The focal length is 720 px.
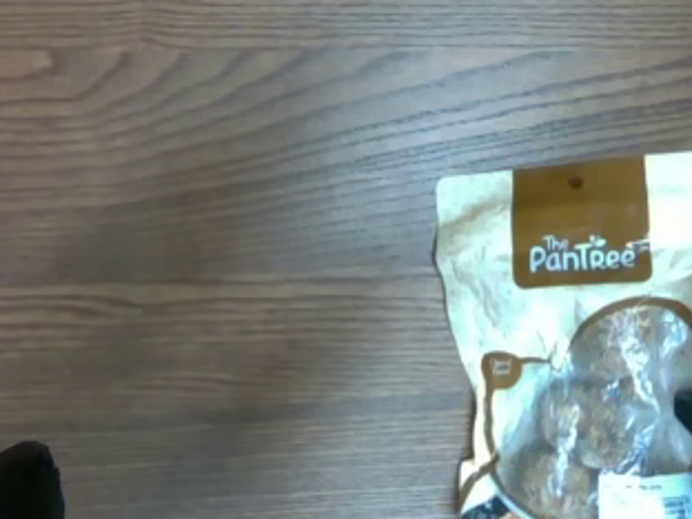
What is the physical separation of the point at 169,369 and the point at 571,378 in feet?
0.716

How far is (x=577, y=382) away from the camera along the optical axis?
0.387m

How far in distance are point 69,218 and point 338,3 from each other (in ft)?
0.601

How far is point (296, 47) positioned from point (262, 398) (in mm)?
192

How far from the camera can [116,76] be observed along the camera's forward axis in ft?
1.285

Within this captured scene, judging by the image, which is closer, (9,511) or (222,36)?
(9,511)

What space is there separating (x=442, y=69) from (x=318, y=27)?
0.235 ft

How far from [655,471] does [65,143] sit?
1.185ft

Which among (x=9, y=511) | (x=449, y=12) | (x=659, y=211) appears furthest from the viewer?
(x=449, y=12)

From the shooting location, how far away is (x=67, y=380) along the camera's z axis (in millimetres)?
402

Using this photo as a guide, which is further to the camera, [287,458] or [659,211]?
[287,458]

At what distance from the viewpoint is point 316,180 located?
39.8 centimetres

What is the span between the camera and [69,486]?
40.6cm

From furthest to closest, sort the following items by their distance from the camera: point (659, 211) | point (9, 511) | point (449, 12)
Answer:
1. point (449, 12)
2. point (659, 211)
3. point (9, 511)

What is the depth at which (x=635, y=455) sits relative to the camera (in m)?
0.381

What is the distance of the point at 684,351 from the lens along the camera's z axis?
1.211ft

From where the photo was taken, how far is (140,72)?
0.392m

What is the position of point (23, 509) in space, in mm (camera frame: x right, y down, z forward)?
(-38, 30, 92)

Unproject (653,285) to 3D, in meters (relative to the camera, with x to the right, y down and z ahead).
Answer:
(0.165, 0.014, 0.370)

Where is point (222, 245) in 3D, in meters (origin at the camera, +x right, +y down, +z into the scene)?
(-0.065, -0.008, 0.399)

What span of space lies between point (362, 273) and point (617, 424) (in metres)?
0.162

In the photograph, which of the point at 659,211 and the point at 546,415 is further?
the point at 546,415

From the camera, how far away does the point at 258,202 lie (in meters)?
0.398
